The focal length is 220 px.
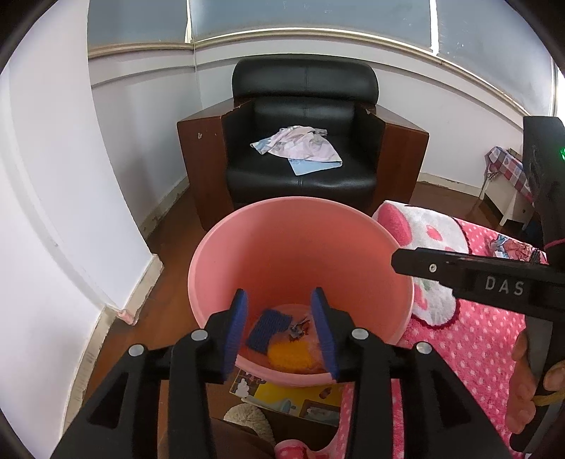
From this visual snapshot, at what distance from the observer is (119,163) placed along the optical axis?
0.746 m

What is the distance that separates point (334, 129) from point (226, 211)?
2.265 feet

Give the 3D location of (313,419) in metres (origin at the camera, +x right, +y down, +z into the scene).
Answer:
(0.051, 0.292, 0.260)

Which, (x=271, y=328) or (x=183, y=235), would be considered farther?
(x=183, y=235)

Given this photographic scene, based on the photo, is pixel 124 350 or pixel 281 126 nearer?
pixel 124 350

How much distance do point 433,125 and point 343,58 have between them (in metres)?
0.778

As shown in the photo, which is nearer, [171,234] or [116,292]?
[116,292]

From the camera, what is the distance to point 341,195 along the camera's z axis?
72.6cm

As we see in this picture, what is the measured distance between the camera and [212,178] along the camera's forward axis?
0.793m

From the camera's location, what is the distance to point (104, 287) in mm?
532

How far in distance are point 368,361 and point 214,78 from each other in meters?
1.583

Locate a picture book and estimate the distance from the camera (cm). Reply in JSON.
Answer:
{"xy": [282, 399], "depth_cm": 29.2}

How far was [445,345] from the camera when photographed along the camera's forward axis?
0.518ft

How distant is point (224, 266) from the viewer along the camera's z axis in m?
0.256

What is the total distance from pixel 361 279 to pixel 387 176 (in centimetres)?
58.2

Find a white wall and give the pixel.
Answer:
(53, 212)

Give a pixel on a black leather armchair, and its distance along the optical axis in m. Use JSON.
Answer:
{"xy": [303, 141], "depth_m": 0.814}

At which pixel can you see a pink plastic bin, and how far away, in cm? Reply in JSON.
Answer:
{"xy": [247, 254], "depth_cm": 28.9}

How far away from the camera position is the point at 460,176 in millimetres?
1287

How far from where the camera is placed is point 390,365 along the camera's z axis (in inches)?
2.45

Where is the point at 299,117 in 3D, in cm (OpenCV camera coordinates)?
(9.5, -62.7, 99.2)

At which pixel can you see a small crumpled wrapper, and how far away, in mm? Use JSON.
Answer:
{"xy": [299, 330], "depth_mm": 356}
